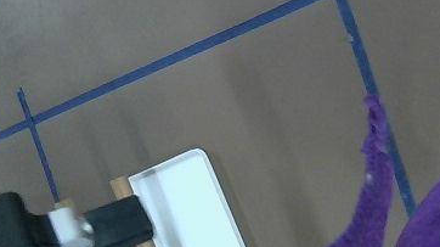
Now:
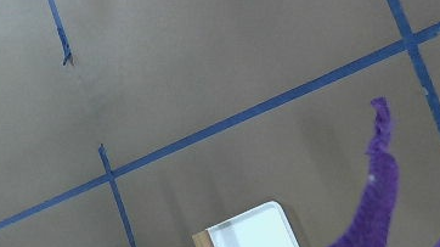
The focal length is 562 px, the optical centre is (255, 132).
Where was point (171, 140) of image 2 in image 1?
[94, 85]
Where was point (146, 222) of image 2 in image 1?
[68, 169]
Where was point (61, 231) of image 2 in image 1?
out of view
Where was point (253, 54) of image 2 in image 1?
out of view
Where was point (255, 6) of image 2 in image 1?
out of view
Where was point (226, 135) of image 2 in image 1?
[151, 80]
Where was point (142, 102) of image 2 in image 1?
[63, 44]
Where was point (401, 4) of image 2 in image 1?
out of view
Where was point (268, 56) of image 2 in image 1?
out of view
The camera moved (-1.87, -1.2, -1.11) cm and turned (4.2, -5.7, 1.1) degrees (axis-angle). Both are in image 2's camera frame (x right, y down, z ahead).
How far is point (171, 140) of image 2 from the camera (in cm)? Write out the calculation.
Match in image 1: (94, 85)
Lens distortion: small
Corrected for the turn = (94, 85) rotated by (-4.2, 5.7, -1.1) degrees = (153, 129)
Parallax in x = 153 - 171 = -18 px
Pixels from centre = 153 - 255 = -102 px
Depth = (focal length * move right - pixels from centre * move ahead) / parallax = (562 * (-1.87) - (-102) * (-1.11)) / (-18) = (-1050.94 - 113.22) / (-18) = -1164.16 / (-18) = 64.7 cm
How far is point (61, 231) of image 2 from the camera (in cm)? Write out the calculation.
Match in image 1: out of view, so can't triangulate
Depth by eye ~ 76.3 cm
